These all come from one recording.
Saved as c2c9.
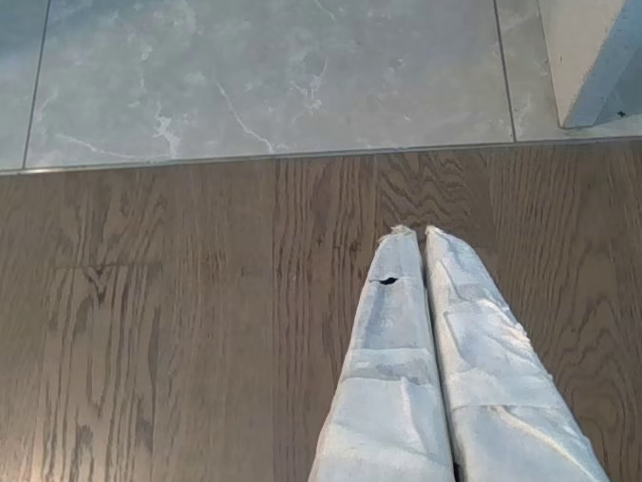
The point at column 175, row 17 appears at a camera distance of 88.1 centimeters.
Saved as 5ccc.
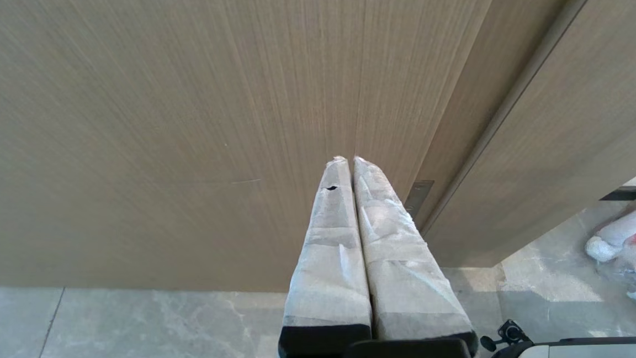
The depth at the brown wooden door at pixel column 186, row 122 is 22.0 centimeters.
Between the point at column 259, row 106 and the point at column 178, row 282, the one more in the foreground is the point at column 259, row 106.
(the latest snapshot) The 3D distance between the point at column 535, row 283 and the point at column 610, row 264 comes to 16.5 centimeters.
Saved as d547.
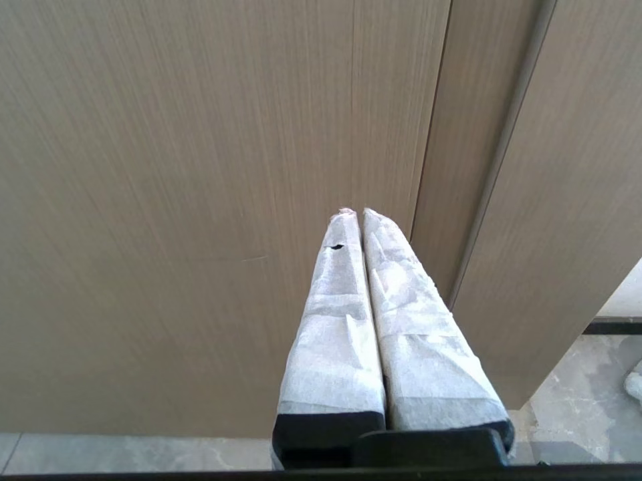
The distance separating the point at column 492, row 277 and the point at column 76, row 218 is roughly 40.8 centimeters.
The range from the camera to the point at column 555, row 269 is 46.3 centimeters.
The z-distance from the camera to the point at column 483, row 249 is 44.4 centimeters.
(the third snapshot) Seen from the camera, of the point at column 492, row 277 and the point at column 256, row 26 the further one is the point at column 492, row 277.
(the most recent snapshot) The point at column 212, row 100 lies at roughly 27.0 centimeters from the camera.
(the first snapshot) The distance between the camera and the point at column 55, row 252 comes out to 75.6 centimeters.
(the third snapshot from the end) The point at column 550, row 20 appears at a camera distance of 78.8 centimeters.
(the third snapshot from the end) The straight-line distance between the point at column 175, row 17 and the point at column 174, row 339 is 45.3 centimeters.
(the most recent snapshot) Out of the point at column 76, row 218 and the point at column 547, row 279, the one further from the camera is the point at column 547, row 279.
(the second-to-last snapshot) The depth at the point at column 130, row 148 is 24.7 centimeters.
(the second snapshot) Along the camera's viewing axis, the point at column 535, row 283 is 69.2 centimeters out.
